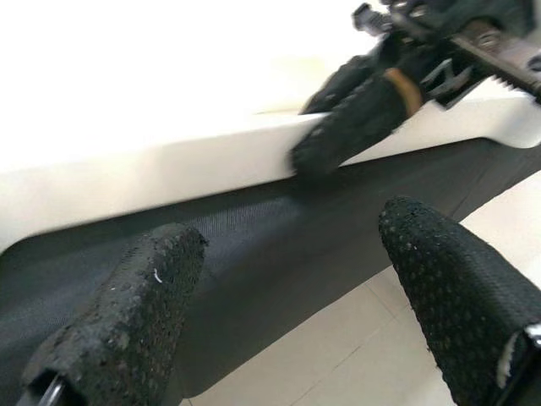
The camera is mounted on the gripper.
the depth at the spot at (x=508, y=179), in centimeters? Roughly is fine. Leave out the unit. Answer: 37
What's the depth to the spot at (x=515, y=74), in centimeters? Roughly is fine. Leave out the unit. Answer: 13
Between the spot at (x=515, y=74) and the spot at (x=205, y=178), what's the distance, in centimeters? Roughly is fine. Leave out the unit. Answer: 13
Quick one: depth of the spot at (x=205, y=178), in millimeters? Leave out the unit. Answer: 163
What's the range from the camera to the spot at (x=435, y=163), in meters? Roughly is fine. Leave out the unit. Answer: 0.26
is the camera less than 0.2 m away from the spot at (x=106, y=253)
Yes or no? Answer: Yes.
